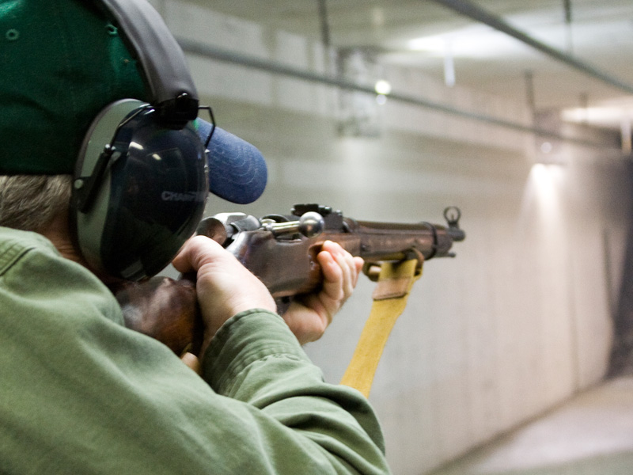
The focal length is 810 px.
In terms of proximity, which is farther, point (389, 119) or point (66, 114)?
point (389, 119)

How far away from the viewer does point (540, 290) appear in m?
6.80

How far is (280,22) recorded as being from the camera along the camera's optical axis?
354 cm

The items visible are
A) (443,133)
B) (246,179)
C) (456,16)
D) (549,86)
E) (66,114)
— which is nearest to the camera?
(66,114)

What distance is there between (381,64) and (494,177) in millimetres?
1749

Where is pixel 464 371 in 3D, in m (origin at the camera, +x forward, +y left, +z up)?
(5.44, -0.99, -0.90)

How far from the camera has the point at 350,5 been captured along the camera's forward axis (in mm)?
3600

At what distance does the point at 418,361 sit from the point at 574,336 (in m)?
3.41

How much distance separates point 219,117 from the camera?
3089 millimetres

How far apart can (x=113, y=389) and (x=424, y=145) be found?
456 centimetres

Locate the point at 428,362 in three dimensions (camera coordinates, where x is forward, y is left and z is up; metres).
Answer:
(4.94, -0.68, -0.77)

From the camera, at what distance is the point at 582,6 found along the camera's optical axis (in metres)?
4.19

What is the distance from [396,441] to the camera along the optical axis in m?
4.56

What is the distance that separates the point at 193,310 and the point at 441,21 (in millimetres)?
3490

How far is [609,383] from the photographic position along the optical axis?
826cm

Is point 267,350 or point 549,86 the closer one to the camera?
point 267,350

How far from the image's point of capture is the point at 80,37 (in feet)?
2.11

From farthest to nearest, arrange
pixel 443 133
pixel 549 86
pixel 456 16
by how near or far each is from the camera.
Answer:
pixel 549 86 → pixel 443 133 → pixel 456 16

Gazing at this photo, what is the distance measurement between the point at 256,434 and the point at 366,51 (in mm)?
3878

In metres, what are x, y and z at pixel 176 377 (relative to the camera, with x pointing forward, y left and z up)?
(0.60, 0.10, -0.10)

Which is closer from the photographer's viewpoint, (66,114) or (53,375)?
(53,375)

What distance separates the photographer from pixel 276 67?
118 inches

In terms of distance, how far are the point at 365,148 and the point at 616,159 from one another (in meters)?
6.00
